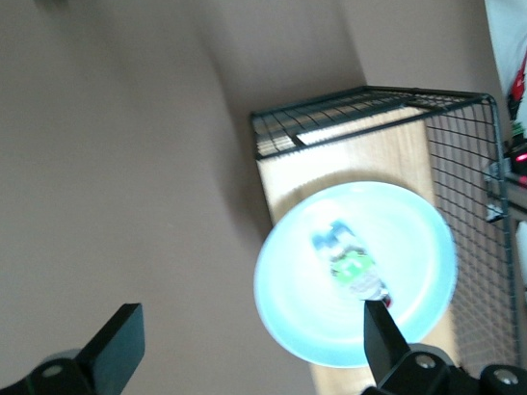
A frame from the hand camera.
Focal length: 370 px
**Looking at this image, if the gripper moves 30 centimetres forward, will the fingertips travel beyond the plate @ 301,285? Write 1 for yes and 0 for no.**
1

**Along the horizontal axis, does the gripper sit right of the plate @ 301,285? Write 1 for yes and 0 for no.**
0

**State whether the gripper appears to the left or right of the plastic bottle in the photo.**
left

